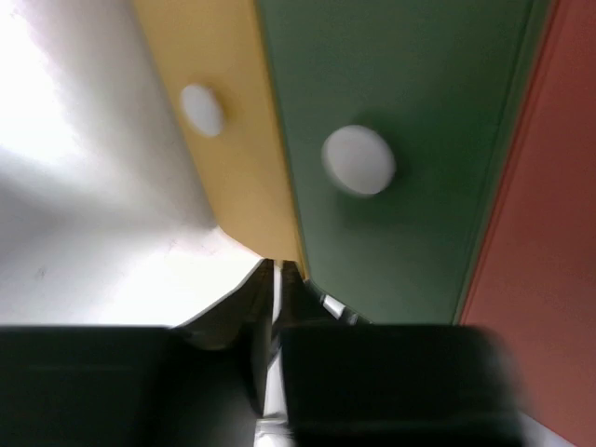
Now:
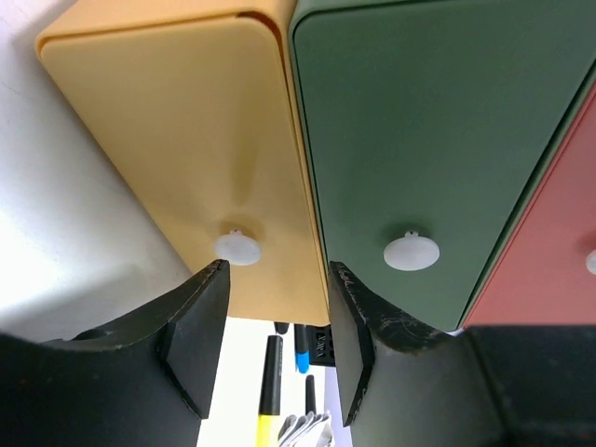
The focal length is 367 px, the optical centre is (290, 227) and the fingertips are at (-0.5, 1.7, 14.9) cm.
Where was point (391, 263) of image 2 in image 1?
[338, 173]
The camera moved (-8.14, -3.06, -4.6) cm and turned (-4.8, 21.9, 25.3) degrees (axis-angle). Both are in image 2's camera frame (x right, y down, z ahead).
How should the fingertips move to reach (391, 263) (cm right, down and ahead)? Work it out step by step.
Match in image 1: (338, 173)
Lens distortion: small
With the camera's turn undone = (338, 173) rotated by (4.8, -21.9, -25.3) degrees = (163, 155)
Disparity in x = 163 − 391 = -228 px
Pixels from centre = 163 − 290 = -127 px
Depth = (focal length × move right − pixels from centre × move ahead) / disparity = (367 × (-8.14) − (-127) × (-4.6)) / (-228) = (-2987.38 − 584.2) / (-228) = -3571.58 / (-228) = 15.7 cm
Right of the camera = (x − centre x) × depth / focal length = (391 − 290) × 15.7 / 367 = 4.3 cm
Down from the camera = (y − centre y) × depth / focal length = (263 − 227) × 15.7 / 367 = 1.5 cm
Offset = (right, down, depth) − fingertips = (4.3, 1.5, 15.7) − (-0.5, 1.7, 14.9) = (4.8, -0.2, 0.8) cm
Is that point where the fingertips would close? maybe
